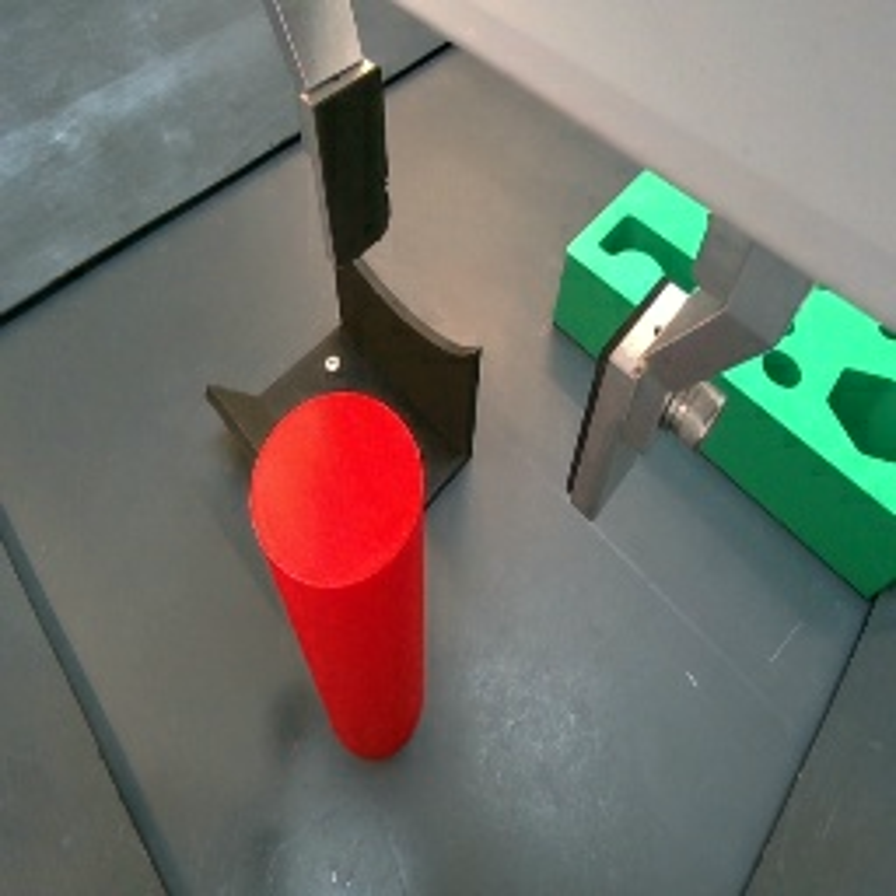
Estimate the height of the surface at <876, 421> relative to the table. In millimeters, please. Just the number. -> 28
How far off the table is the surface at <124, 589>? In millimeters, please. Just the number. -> 0
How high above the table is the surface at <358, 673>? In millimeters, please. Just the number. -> 96
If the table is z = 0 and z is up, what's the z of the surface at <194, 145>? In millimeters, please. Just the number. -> 25
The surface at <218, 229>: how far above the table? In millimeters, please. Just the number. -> 0
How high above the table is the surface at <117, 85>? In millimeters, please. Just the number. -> 59
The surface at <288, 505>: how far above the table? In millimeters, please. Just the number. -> 150
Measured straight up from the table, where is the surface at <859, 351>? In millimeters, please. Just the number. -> 49
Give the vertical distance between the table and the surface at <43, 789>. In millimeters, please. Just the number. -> 29
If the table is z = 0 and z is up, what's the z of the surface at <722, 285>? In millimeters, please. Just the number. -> 221
